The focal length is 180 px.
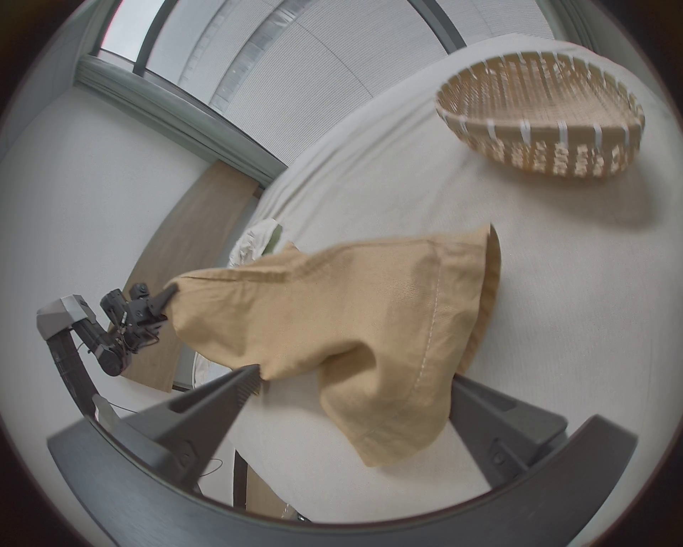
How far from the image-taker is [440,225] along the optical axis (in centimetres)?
19.1

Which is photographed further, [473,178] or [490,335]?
[473,178]

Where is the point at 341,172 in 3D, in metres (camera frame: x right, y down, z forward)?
(0.002, -0.270, 0.453)

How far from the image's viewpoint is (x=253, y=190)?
1271 mm

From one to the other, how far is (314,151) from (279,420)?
3.611ft

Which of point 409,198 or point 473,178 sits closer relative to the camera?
point 473,178

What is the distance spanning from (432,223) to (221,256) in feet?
3.813

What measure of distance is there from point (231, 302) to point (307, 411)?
0.180 metres

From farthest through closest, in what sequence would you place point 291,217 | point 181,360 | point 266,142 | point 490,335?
point 266,142
point 181,360
point 291,217
point 490,335

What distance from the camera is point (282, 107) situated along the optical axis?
91.4 centimetres

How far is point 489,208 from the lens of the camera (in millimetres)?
153

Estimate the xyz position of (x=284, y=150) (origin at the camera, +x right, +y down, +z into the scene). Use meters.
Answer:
(-0.415, -0.908, 1.174)

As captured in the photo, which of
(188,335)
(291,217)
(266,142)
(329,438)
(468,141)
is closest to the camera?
(468,141)

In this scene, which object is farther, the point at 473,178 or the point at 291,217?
the point at 291,217

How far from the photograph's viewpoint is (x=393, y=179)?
28.9 centimetres

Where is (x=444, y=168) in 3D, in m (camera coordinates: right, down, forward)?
(0.147, -0.151, 0.219)

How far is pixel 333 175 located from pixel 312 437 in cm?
56.5

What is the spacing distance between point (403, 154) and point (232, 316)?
40.1 centimetres

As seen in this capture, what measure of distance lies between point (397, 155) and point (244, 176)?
1.371 m

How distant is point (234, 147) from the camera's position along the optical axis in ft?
3.332

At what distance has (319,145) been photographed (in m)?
0.866

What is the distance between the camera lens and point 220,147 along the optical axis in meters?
1.005

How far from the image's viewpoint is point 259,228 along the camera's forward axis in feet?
1.987
